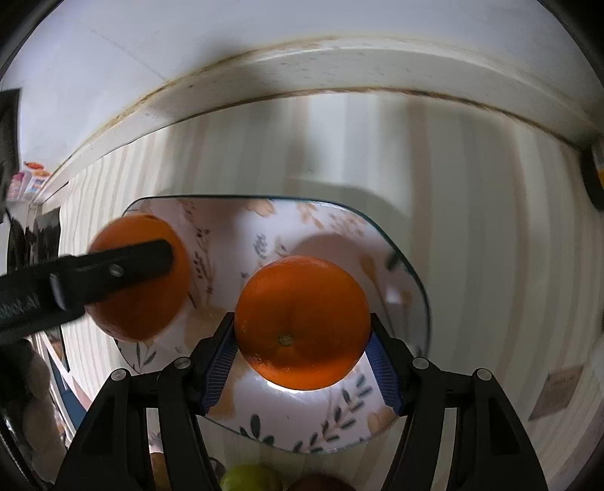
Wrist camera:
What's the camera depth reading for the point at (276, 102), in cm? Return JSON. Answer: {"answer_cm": 16}
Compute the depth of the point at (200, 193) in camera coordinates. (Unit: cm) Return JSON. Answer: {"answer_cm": 18}
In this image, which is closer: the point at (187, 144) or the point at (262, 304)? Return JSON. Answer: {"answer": "point at (262, 304)"}
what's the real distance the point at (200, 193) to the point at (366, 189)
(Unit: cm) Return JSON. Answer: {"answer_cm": 13}
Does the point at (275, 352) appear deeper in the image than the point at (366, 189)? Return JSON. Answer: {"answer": false}
